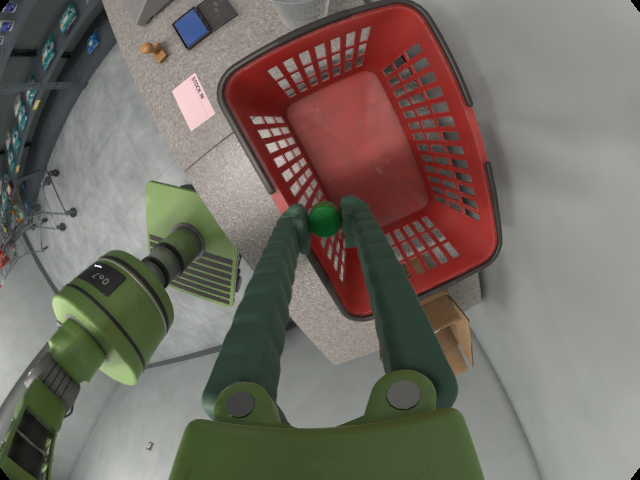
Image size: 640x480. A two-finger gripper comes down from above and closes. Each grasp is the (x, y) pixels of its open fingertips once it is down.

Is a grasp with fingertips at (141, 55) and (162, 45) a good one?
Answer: Yes

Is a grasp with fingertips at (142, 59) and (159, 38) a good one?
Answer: Yes

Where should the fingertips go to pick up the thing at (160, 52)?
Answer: [[143, 60], [160, 38]]

